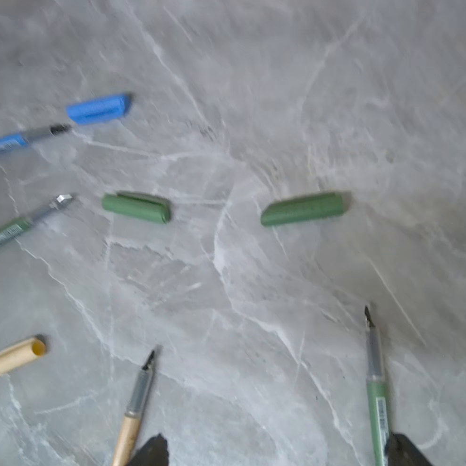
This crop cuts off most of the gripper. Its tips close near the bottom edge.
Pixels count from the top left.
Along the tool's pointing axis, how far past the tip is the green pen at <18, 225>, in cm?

The green pen at <18, 225> is 20.0 cm ahead.

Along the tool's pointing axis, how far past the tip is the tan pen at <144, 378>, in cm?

The tan pen at <144, 378> is 10.8 cm ahead.

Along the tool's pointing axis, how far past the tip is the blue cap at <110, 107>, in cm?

The blue cap at <110, 107> is 24.5 cm ahead.

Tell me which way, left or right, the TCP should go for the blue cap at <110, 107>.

Left for the blue cap at <110, 107>.

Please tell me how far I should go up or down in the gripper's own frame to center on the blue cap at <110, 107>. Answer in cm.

It's 8.5 cm up.

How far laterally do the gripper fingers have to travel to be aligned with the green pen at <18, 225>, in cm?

For the green pen at <18, 225>: 22.4 cm left.

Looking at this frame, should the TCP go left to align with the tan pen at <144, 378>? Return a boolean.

true

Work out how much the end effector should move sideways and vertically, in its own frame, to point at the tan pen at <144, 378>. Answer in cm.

You'd move 9.3 cm left and 7.6 cm down.

